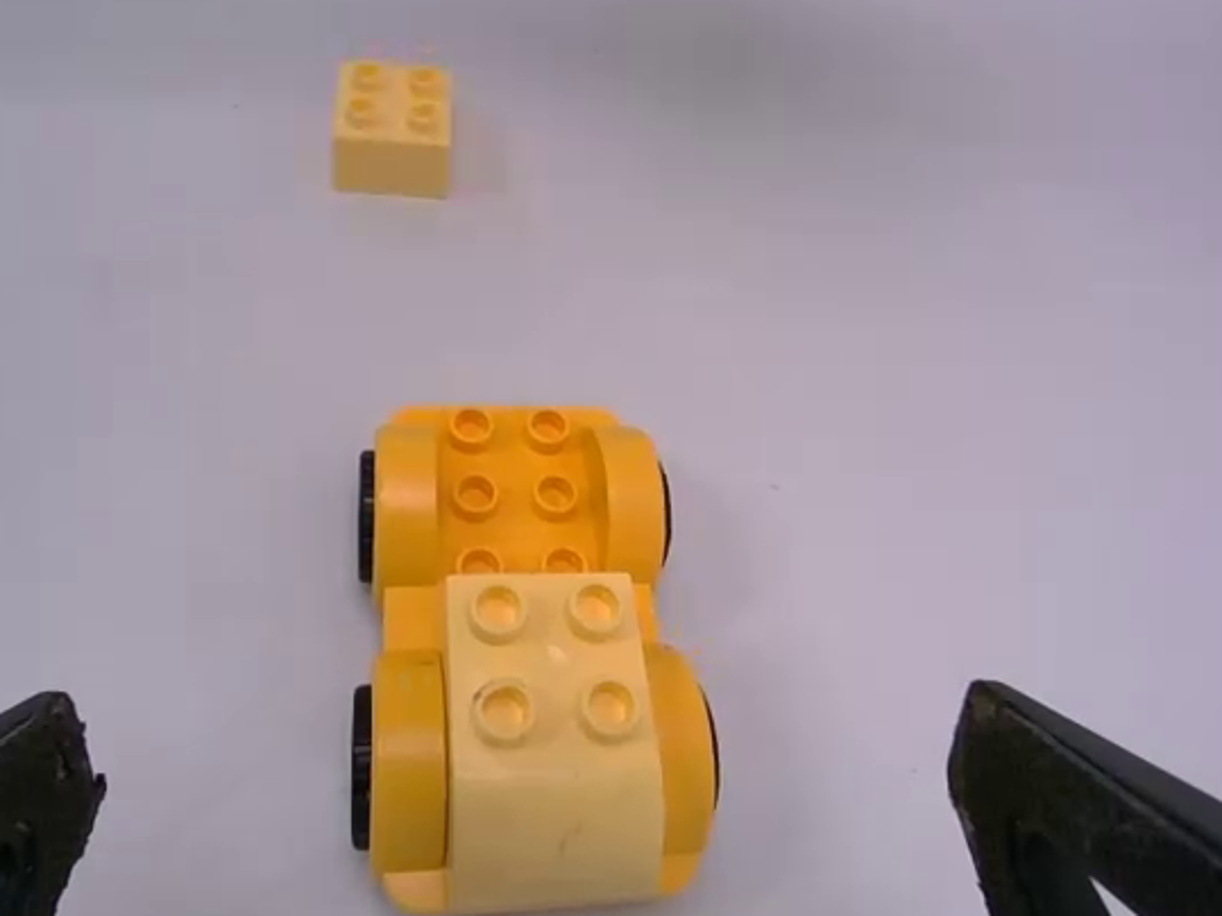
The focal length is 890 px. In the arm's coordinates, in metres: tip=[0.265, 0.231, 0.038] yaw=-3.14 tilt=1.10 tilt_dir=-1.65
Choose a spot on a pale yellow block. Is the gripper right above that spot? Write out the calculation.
Pale yellow block: at (554, 767)
Going straight down, the gripper lands at: (479, 827)
Error right in the picture ≈ 0.011 m
Error up in the picture ≈ 0.008 m
Picture right, in the arm's axes = (cos(yaw), sin(yaw)) = (cos(-3.14), sin(-3.14)) = (-1.000, -0.002)
Picture up, in the arm's axes = (-sin(yaw), cos(yaw)) = (0.002, -1.000)
Move = error right * picture right + error up * picture up = 0.011 * (-1.000, -0.002) + 0.008 * (0.002, -1.000) = (-0.011, -0.008) m
New position = tip + move = (0.265, 0.231) + (-0.011, -0.008) = (0.254, 0.223) m
Distance to move = sqrt((-0.011)^2 + (-0.008)^2) = 0.014 m
Lined up (within 0.02 m)? 0.014 < 0.02, so yes
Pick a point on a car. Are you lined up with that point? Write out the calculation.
Car: at (515, 495)
Going straight down, the gripper lands at: (479, 827)
Error right in the picture ≈ 0.008 m
Error up in the picture ≈ 0.065 m
Picture right, in the arm's axes = (cos(yaw), sin(yaw)) = (cos(-3.14), sin(-3.14)) = (-1.000, -0.002)
Picture up, in the arm's axes = (-sin(yaw), cos(yaw)) = (0.002, -1.000)
Move = error right * picture right + error up * picture up = 0.008 * (-1.000, -0.002) + 0.065 * (0.002, -1.000) = (-0.008, -0.065) m
New position = tip + move = (0.265, 0.231) + (-0.008, -0.065) = (0.257, 0.166) m
Distance to move = sqrt((-0.008)^2 + (-0.065)^2) = 0.065 m
Lined up (within 0.02 m)? 0.065 >= 0.02, so no
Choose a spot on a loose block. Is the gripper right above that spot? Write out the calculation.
Loose block: at (391, 132)
Going straight down, the gripper lands at: (479, 827)
Error right in the picture ≈ -0.027 m
Error up in the picture ≈ 0.177 m
Picture right, in the arm's axes = (cos(yaw), sin(yaw)) = (cos(-3.14), sin(-3.14)) = (-1.000, -0.002)
Picture up, in the arm's axes = (-sin(yaw), cos(yaw)) = (0.002, -1.000)
Move = error right * picture right + error up * picture up = -0.027 * (-1.000, -0.002) + 0.177 * (0.002, -1.000) = (0.027, -0.177) m
New position = tip + move = (0.265, 0.231) + (0.027, -0.177) = (0.292, 0.054) m
Distance to move = sqrt(0.027^2 + (-0.177)^2) = 0.179 m
Lined up (within 0.02 m)? 0.179 >= 0.02, so no
